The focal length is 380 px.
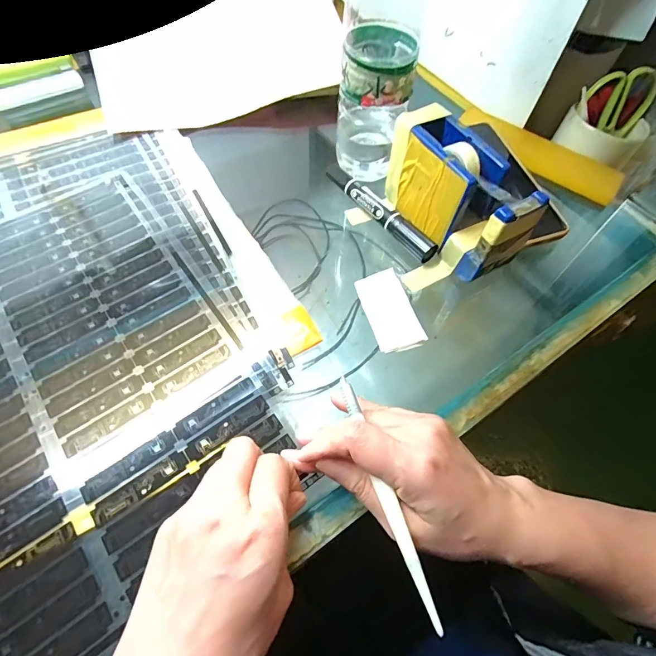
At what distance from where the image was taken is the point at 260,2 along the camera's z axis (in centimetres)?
50.5

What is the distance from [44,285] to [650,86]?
61.7cm

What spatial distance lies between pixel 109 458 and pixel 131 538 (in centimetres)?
5.1

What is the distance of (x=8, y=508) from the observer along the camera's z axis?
232 millimetres

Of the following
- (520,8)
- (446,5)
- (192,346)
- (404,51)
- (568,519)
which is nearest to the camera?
(568,519)

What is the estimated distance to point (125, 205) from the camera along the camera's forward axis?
358mm

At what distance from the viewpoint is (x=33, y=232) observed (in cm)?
34.1

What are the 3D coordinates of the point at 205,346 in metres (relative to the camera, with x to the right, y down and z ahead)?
(-0.093, 0.014, 0.289)

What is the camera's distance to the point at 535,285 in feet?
1.80

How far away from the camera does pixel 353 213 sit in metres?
0.38

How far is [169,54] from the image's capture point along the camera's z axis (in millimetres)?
482

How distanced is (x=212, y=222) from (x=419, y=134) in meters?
0.19

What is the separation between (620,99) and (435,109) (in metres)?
0.25

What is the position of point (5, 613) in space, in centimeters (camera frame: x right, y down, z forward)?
(-17.7, 15.7, 21.0)

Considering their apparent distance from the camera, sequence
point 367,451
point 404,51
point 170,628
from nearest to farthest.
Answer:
point 170,628 → point 367,451 → point 404,51

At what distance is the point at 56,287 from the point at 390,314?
273mm

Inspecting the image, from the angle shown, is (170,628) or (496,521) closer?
(170,628)

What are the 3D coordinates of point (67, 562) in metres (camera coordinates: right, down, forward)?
(-0.150, 0.135, 0.220)

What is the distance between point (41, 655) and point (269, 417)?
169 mm

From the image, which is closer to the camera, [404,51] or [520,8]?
[404,51]

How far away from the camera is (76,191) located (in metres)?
0.37

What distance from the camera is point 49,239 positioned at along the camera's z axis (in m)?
0.34

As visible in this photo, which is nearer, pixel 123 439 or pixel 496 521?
pixel 496 521
